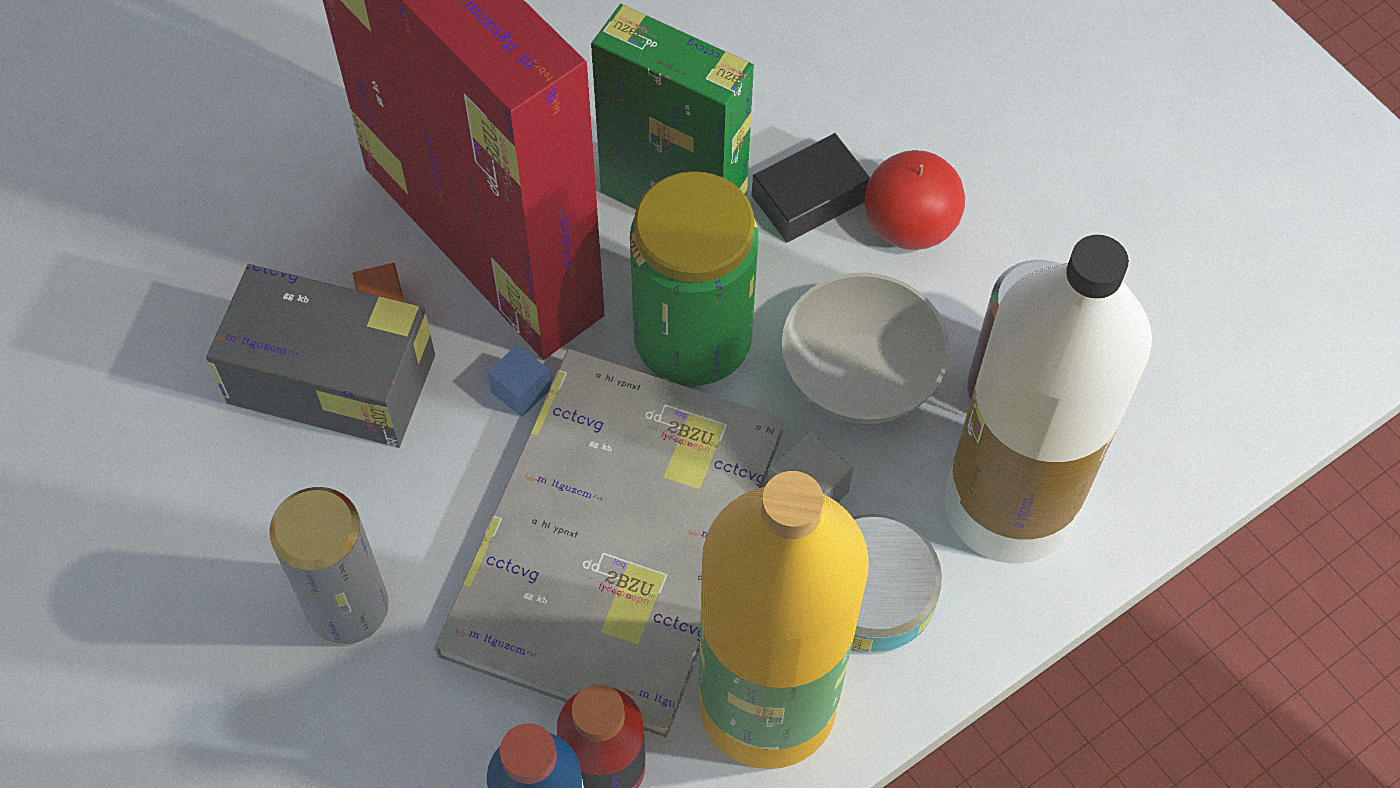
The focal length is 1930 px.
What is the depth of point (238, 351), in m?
1.259
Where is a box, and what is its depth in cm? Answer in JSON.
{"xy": [483, 148], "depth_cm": 115.5}
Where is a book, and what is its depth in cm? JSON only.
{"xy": [607, 538], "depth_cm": 125.3}
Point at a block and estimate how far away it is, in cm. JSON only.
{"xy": [519, 380], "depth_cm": 129.5}
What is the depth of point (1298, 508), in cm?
212.2
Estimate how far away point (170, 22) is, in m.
1.468
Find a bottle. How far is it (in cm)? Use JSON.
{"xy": [605, 737], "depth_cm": 110.5}
